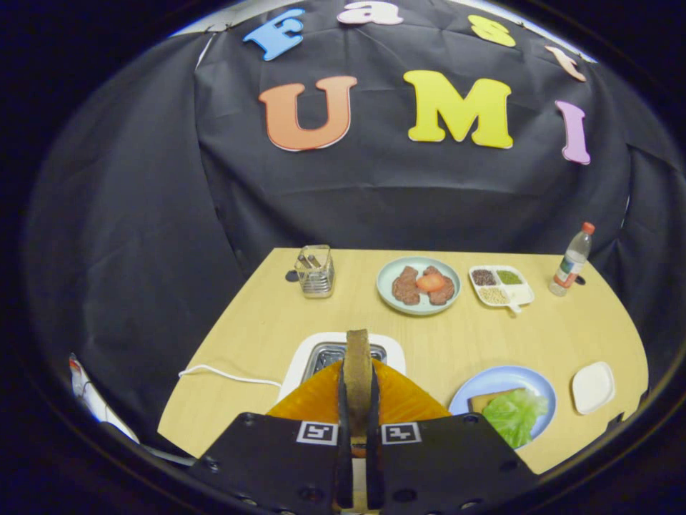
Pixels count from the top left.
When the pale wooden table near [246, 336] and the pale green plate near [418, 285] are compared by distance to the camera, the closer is the pale wooden table.
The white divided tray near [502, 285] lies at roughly 0.470 m from the camera.
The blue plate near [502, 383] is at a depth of 0.253 m.
